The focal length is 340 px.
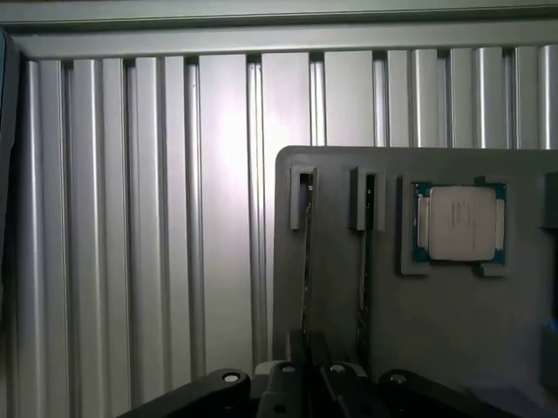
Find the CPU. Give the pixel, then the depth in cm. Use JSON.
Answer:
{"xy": [459, 224], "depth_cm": 19.3}

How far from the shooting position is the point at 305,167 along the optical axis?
18.5 centimetres

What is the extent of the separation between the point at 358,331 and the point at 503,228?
0.102 metres

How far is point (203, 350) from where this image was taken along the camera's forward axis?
0.219 m

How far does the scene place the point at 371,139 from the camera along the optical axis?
21.4 cm

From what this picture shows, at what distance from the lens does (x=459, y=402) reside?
0.291ft

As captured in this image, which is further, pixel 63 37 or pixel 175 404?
pixel 63 37

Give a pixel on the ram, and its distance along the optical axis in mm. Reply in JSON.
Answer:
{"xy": [306, 260], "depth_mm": 206}

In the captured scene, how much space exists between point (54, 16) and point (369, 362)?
0.961ft

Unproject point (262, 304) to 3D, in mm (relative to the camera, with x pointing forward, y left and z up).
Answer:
(218, 10, -58)

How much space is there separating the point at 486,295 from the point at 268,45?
0.674 ft

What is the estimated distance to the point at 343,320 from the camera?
207 millimetres

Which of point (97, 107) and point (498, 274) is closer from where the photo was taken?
point (498, 274)

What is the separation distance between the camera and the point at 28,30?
22.4 centimetres

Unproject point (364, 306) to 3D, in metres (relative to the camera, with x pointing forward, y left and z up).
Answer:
(0.195, -0.049, -0.054)

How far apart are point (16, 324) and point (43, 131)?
127 millimetres

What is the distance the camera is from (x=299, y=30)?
21.6cm

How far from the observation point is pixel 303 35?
8.51 inches

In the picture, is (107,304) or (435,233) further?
(107,304)
